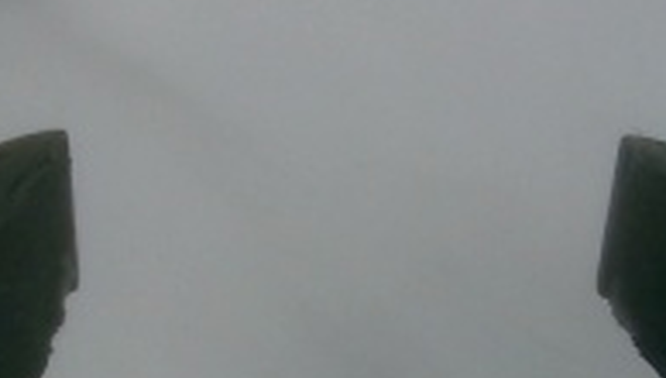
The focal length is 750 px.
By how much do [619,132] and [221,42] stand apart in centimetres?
16.1

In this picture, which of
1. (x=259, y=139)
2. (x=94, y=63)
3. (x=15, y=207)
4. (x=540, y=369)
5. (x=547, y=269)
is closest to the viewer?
(x=15, y=207)

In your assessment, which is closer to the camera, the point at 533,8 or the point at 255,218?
the point at 255,218

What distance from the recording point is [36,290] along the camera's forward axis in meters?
0.083

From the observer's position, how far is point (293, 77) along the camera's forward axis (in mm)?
301

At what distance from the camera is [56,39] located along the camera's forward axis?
314 millimetres

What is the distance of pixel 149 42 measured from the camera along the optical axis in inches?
12.33

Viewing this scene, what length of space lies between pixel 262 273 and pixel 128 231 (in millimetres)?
49

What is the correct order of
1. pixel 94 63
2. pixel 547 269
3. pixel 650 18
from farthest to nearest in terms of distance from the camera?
1. pixel 650 18
2. pixel 94 63
3. pixel 547 269

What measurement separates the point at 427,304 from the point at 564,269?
46 mm

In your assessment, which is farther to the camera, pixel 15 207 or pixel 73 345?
pixel 73 345

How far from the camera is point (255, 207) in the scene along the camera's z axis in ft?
0.847

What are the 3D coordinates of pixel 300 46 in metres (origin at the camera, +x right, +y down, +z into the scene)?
(-0.014, -0.061, 0.313)

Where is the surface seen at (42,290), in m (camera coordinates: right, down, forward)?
(-0.033, 0.012, 0.084)

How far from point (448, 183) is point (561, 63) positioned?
83 mm

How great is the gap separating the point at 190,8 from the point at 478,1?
0.130 metres

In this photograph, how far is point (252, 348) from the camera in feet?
0.739

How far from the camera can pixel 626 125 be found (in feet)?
0.939

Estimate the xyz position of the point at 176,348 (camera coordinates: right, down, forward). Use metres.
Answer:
(-0.047, 0.047, 0.224)

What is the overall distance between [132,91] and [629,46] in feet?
0.675

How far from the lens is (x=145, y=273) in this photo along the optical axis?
24.0 cm

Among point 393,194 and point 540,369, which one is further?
point 393,194

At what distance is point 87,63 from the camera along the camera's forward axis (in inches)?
12.00
